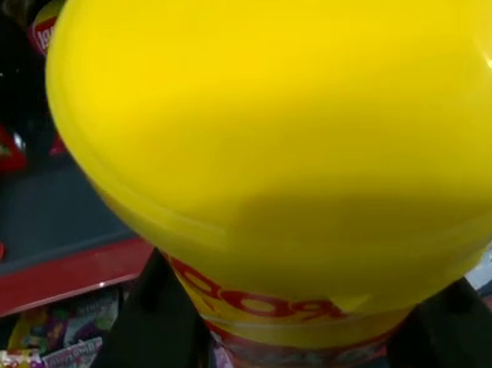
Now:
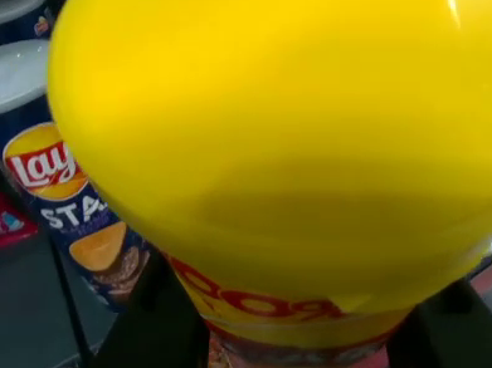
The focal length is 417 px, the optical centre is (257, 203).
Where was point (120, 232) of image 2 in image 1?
hidden
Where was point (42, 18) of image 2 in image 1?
out of view
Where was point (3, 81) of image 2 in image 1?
out of view
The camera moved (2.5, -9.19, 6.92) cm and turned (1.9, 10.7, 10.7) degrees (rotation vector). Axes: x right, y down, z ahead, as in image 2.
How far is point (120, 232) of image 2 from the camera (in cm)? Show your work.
Same point in image 1: hidden, so can't triangulate
Estimated depth ≈ 27.5 cm
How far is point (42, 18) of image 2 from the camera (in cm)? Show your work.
Same point in image 1: out of view, so can't triangulate
Estimated depth ≈ 30.9 cm
